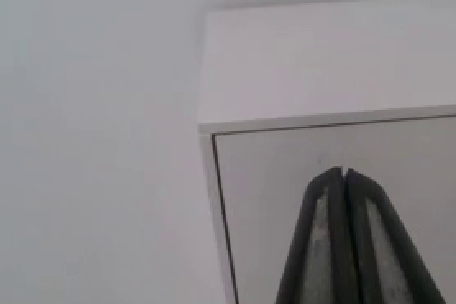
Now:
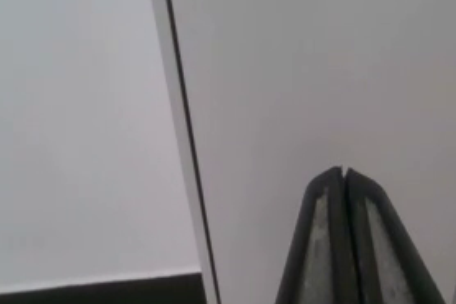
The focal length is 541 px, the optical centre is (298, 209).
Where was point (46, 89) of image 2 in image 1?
[123, 246]
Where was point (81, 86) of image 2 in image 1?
[149, 243]
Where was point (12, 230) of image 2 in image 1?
out of view
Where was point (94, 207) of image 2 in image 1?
out of view
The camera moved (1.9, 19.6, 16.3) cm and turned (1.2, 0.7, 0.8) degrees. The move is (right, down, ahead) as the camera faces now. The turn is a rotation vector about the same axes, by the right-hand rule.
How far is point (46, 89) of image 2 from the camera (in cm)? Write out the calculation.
In image 1: (123, 246)
Lens distortion: small
Corrected for the turn = (123, 246) rotated by (-1.2, -0.7, -0.8) degrees = (116, 260)
Disparity in y = 260 - 89 = 171 px
Pixels from centre = 260 - 209 = 51 px
Depth = (focal length · move down - pixels from centre · move ahead) / disparity = (541 · 19.6 - 51 · 16.3) / 171 = (10603.6 - 831.3) / 171 = 9772.3 / 171 = 57.1 cm
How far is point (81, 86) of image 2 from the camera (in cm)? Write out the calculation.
In image 1: (149, 243)
Lens distortion: small
Corrected for the turn = (149, 243) rotated by (-1.2, -0.7, -0.8) degrees = (142, 257)
Disparity in y = 257 - 86 = 171 px
Pixels from centre = 257 - 209 = 48 px
Depth = (focal length · move down - pixels from centre · move ahead) / disparity = (541 · 19.6 - 48 · 16.3) / 171 = (10603.6 - 782.4) / 171 = 9821.2 / 171 = 57.4 cm
